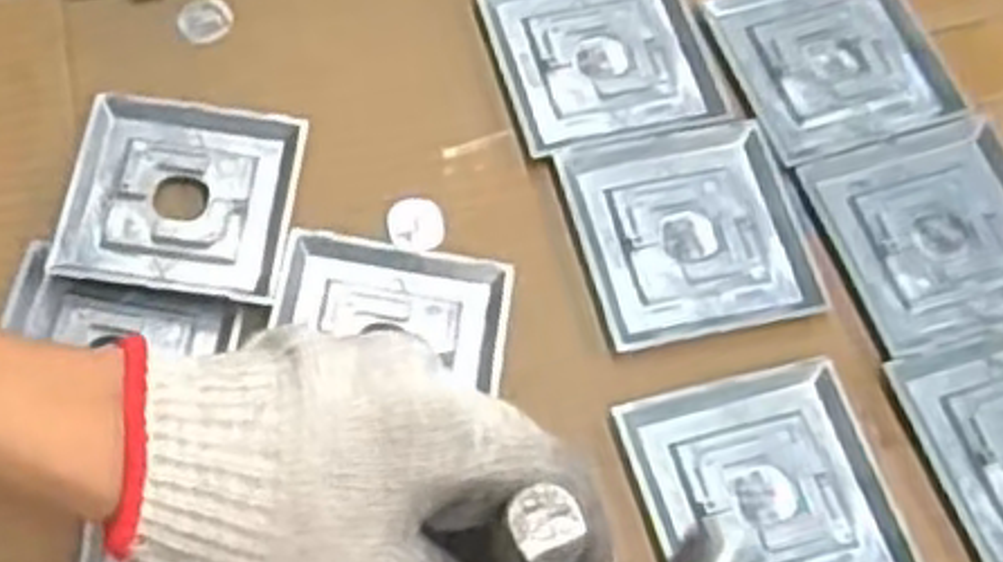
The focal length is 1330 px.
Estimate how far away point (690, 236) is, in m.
0.545
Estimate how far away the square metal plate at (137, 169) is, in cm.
54.5
